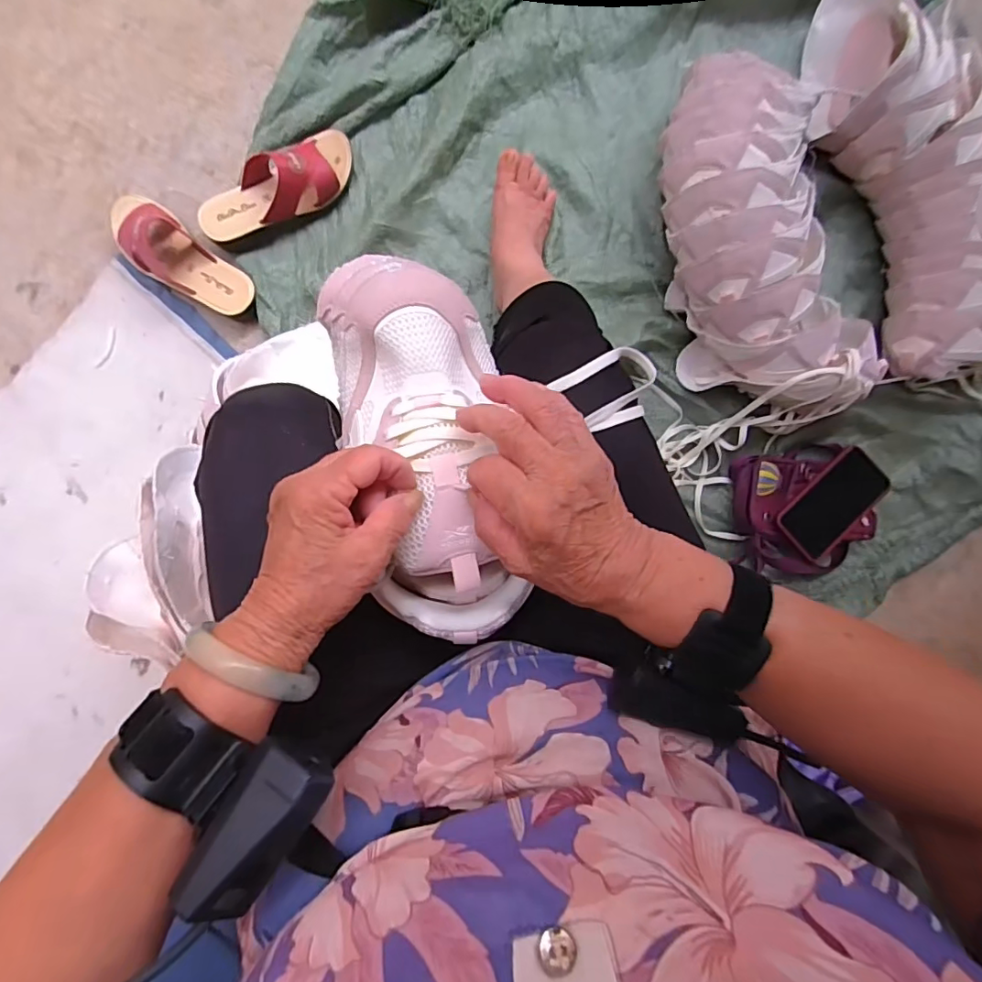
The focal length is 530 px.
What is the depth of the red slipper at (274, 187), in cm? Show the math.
Opposite edges: (196, 215), (353, 160)
Physical span parallel to the image plane: about 22.5 cm
Span in the image = sqrt((353 - 196)^2 + (215 - 160)^2) = 166 px
Depth = focal length * physical span / span in the image = 530 * 22.5 / 166 = 71.8 cm
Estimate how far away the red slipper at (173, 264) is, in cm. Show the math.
Opposite edges: (112, 206), (244, 313)
Physical span parallel to the image plane: about 22.9 cm
Span in the image = sqrt((244 - 112)^2 + (313 - 206)^2) = 170 px
Depth = focal length * physical span / span in the image = 530 * 22.9 / 170 = 71.4 cm
